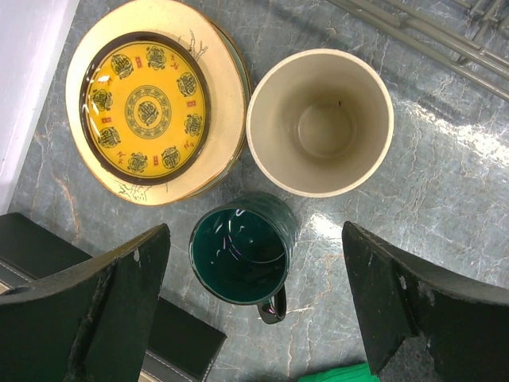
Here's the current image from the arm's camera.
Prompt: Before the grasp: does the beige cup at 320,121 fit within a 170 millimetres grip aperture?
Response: yes

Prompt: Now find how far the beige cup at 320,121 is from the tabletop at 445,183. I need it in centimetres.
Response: Close to 13.1 centimetres.

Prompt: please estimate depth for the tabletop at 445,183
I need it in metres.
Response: 0.289 metres, roughly.

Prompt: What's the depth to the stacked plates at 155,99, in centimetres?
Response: That's 32.2 centimetres.

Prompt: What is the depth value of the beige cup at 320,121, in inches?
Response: Depth: 12.1 inches.

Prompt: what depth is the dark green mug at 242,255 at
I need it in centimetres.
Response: Roughly 34.5 centimetres.

